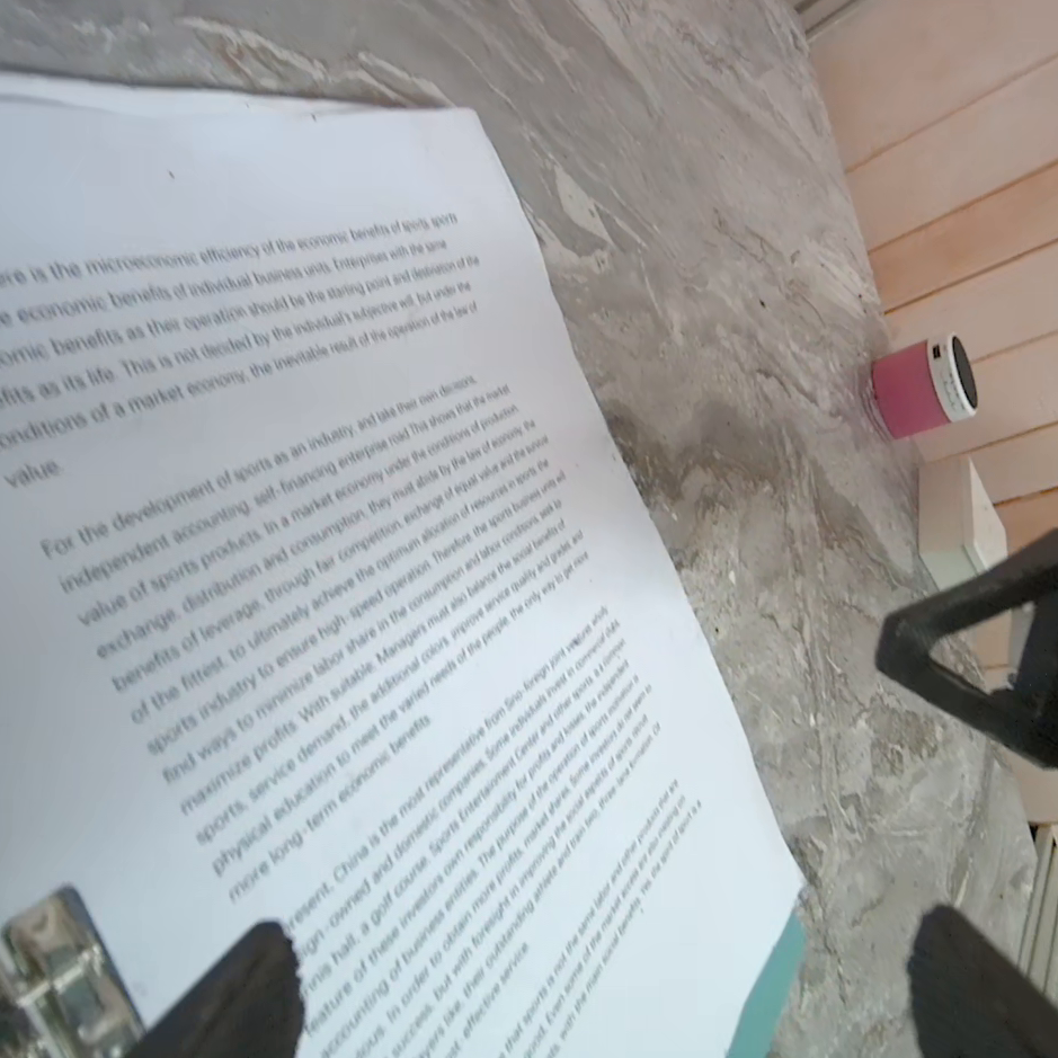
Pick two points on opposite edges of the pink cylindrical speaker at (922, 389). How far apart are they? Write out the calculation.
True span ~ 5.9 cm
Edge pixels: (910, 346), (934, 427)
Apparent span = sqrt((934 - 910)**2 + (427 - 346)**2) = 84 px
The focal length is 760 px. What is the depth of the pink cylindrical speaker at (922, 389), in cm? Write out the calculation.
Distance from the camera = focal length * true span / apparent span = 760 * 5.9 / 84 = 53.4 cm
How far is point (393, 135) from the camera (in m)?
0.228
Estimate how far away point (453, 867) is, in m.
0.191
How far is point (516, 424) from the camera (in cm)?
24.6
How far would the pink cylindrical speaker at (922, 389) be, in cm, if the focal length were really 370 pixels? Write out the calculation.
Distance from the camera = focal length * true span / apparent span = 370 * 5.9 / 84 = 26.0 cm
